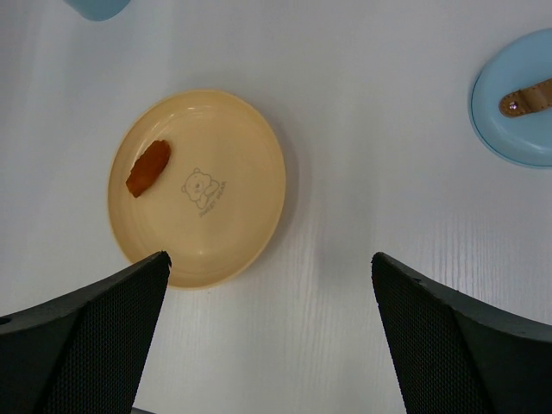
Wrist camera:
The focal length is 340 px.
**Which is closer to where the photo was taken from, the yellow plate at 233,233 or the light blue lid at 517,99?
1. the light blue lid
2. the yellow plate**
1

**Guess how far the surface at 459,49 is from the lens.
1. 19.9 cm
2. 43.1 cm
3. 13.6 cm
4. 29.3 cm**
4

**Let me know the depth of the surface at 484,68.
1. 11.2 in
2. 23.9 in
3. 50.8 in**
1

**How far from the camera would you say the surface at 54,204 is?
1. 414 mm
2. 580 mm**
1

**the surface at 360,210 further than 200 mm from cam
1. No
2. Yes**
2

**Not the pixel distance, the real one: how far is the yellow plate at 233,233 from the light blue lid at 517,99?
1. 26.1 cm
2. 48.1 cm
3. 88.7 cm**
1

